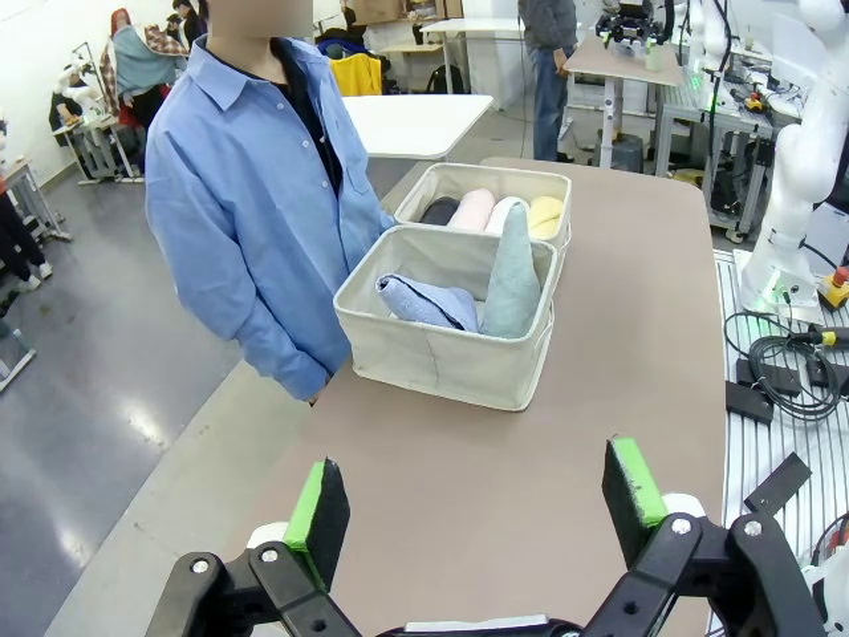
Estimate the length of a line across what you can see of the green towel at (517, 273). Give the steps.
True span ≈ 6.3 cm
Edges: (494, 268), (536, 277)
Span in the image = sqrt((536 - 494)^2 + (277 - 268)^2) = 43 px
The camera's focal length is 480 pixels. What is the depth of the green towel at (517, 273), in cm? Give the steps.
Distance from the camera = focal length * true span / span in the image = 480 * 6.3 / 43 = 70.3 cm
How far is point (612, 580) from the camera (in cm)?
46.8
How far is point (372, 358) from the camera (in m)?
0.70
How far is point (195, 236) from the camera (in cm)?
57.8
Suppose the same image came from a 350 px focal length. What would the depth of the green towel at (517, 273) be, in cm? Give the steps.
Distance from the camera = focal length * true span / span in the image = 350 * 6.3 / 43 = 51.3 cm
